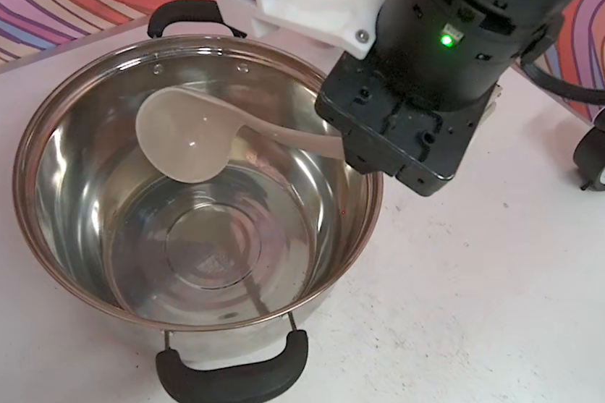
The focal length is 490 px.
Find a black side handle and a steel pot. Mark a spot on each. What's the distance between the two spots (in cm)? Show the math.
Black side handle: at (227, 388), depth ≈ 26.0 cm
Steel pot: at (213, 262), depth ≈ 43.7 cm
Offset across the image ≈ 6.2 cm
Depth offset = 43.7 - 26.0 = 17.7 cm
Total distance = √(offset across the image² + depth offset²) = √(6.2² + 17.7²) = 18.8 cm
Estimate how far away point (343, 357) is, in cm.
40.7
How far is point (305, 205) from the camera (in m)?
0.482
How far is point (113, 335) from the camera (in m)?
0.387
